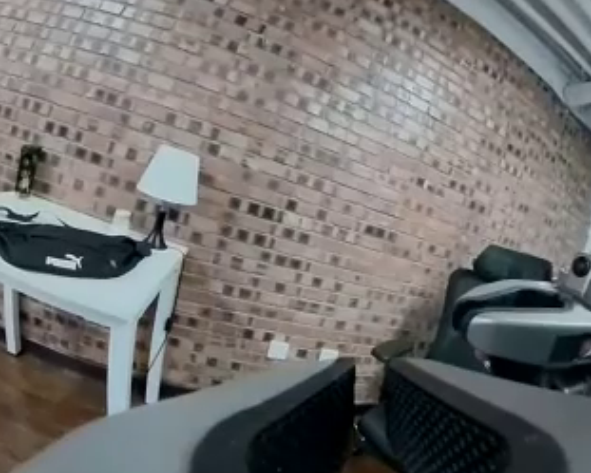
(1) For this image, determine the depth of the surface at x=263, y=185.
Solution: 47.3 in.
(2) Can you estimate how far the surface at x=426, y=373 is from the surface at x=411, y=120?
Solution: 54.8 in.
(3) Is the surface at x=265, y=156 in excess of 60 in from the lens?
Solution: No.
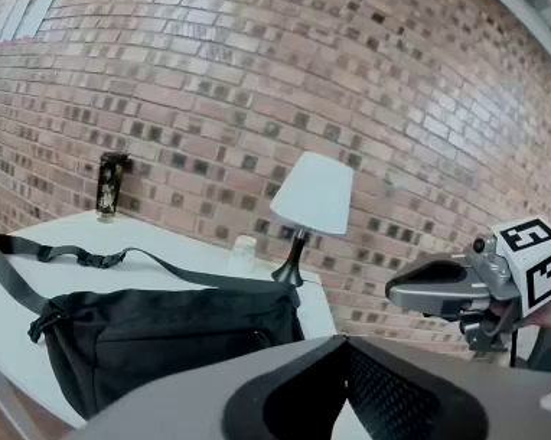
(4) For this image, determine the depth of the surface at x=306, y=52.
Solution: 24.4 in.
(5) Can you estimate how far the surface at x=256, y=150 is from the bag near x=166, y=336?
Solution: 22.2 in.
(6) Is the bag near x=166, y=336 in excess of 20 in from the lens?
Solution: No.
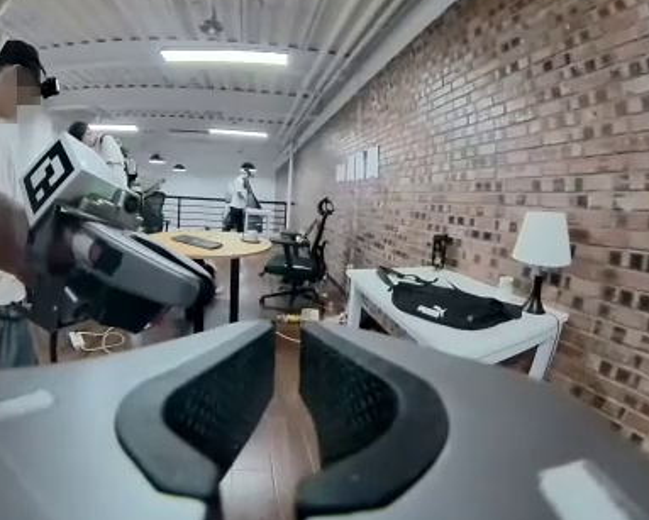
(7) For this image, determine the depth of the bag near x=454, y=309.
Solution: 32.8 in.
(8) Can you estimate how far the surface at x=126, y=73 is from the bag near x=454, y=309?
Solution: 204.7 in.
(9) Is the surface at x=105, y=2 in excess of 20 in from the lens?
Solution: Yes.
